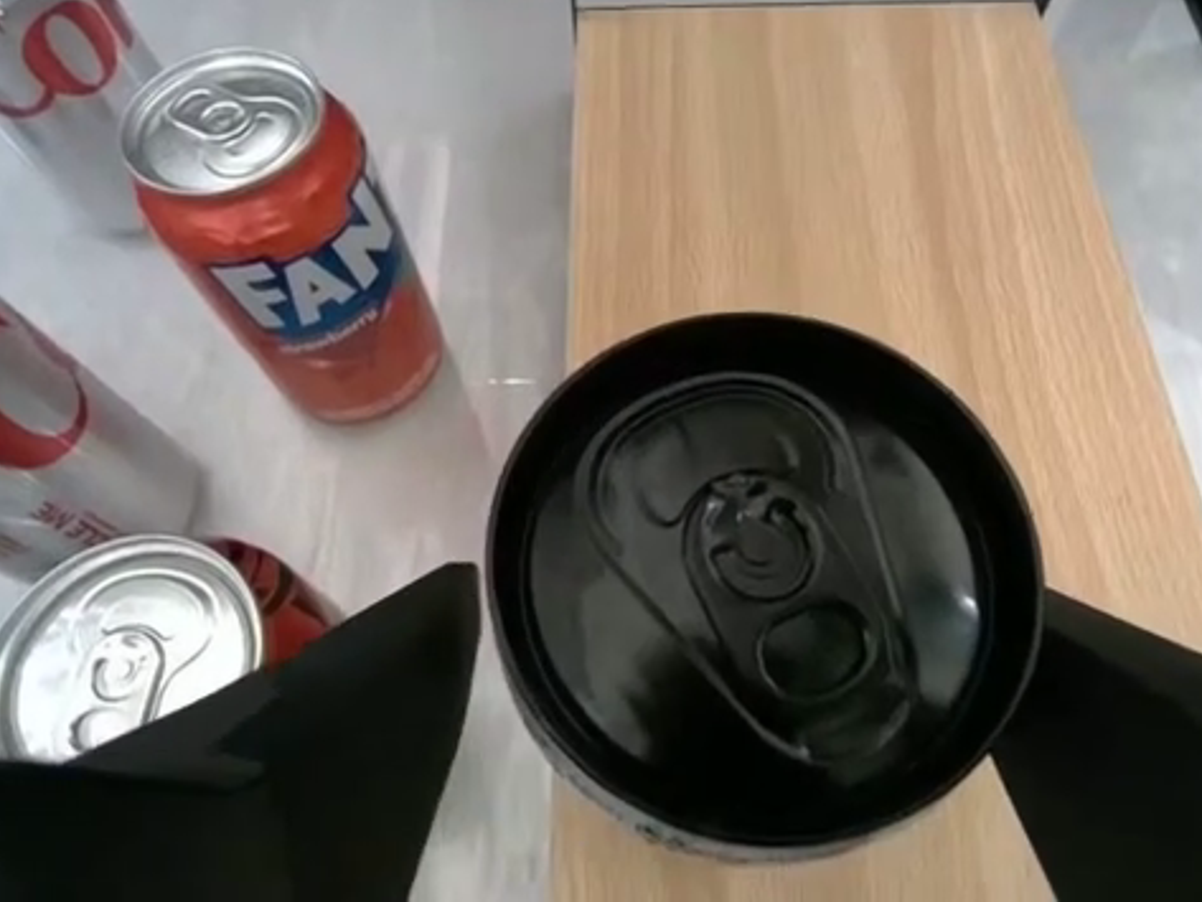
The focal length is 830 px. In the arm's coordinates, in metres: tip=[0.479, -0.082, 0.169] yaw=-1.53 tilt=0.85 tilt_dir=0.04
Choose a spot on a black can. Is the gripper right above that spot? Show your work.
Black can: pixel (768, 572)
Spot straight below the gripper: (708, 596)
Offset right in the image ≈ 0.005 m
Offset up in the image ≈ -0.005 m (as if seen from straight overhead; perspective puts the point's pixel above the landing spot)
Image right, in the arm's axes = (cos(yaw), sin(yaw)) = (cos(-1.53), sin(-1.53)) = (0.041, -0.999)
Image up, in the arm's axes = (-sin(yaw), cos(yaw)) = (0.999, 0.041)
Move = offset right * image right + offset up * image up = 0.005 * (0.041, -0.999) + (-0.005) * (0.999, 0.041) = (-0.005, -0.005) m
Target = tip + move = (0.479, -0.082) + (-0.005, -0.005) = (0.474, -0.087) m
Distance to move = sqrt((-0.005)^2 + (-0.005)^2) = 0.007 m
Lined up (within 0.02 m)? 0.007 < 0.02, so yes
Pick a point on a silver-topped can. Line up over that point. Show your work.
Silver-topped can: pixel (130, 636)
Spot straight below the gripper: (708, 596)
Offset right in the image ≈ -0.109 m
Offset up in the image ≈ 0.009 m (as if seen from straight overhead; perspective puts the point's pixel below the landing spot)
Image right, in the arm's axes = (cos(yaw), sin(yaw)) = (cos(-1.53), sin(-1.53)) = (0.041, -0.999)
Image up, in the arm's axes = (-sin(yaw), cos(yaw)) = (0.999, 0.041)
Move = offset right * image right + offset up * image up = -0.109 * (0.041, -0.999) + 0.009 * (0.999, 0.041) = (0.005, 0.109) m
Target = tip + move = (0.479, -0.082) + (0.005, 0.109) = (0.484, 0.027) m
Distance to move = sqrt(0.005^2 + 0.109^2) = 0.109 m
Lined up before moving (within 0.02 m)? 0.109 >= 0.02, so no
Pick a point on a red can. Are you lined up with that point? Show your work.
Red can: pixel (265, 212)
Spot straight below the gripper: (708, 596)
Offset right in the image ≈ -0.106 m
Offset up in the image ≈ 0.122 m
Image right, in the arm's axes = (cos(yaw), sin(yaw)) = (cos(-1.53), sin(-1.53)) = (0.041, -0.999)
Image up, in the arm's axes = (-sin(yaw), cos(yaw)) = (0.999, 0.041)
Move = offset right * image right + offset up * image up = -0.106 * (0.041, -0.999) + 0.122 * (0.999, 0.041) = (0.118, 0.111) m
Target = tip + move = (0.479, -0.082) + (0.118, 0.111) = (0.597, 0.029) m
Distance to move = sqrt(0.118^2 + 0.111^2) = 0.162 m
Lined up (within 0.02 m)? 0.162 >= 0.02, so no
